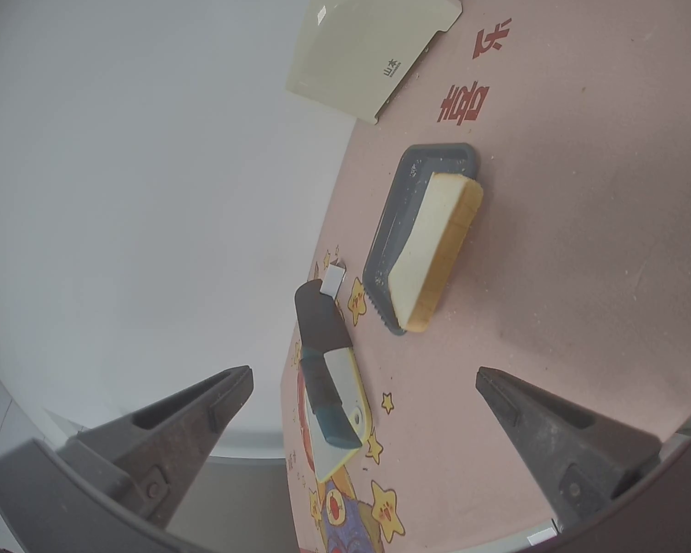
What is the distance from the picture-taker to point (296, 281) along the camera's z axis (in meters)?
0.659

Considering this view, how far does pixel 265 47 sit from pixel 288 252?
0.475 meters

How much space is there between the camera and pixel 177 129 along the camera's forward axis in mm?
399

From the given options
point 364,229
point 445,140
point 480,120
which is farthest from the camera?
point 364,229

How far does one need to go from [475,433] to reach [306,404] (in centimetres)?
44.1

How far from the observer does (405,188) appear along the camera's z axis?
0.746 ft

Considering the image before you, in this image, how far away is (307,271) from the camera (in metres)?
0.648

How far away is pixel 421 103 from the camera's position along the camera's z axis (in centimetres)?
22.0

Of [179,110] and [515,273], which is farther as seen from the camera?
[179,110]

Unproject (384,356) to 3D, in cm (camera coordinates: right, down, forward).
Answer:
(3.7, 7.8, 22.7)

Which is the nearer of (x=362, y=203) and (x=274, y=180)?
(x=362, y=203)

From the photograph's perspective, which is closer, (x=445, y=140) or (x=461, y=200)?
(x=461, y=200)

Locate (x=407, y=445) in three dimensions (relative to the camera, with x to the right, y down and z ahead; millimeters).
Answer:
(48, 141, 172)

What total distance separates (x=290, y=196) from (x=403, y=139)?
1.131 feet

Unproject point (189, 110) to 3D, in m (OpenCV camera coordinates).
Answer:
(-0.337, -0.339, 0.382)

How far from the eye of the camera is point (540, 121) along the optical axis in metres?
0.094

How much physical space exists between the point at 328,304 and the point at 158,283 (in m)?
0.534

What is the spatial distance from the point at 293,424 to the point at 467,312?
64.0 cm

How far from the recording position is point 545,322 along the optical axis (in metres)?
0.092

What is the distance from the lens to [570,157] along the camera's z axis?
0.261 feet

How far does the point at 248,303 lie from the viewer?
2.185 feet

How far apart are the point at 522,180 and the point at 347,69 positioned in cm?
27.8

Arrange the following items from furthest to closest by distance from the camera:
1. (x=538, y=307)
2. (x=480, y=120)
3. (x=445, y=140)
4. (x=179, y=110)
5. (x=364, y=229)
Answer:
(x=179, y=110), (x=364, y=229), (x=445, y=140), (x=480, y=120), (x=538, y=307)
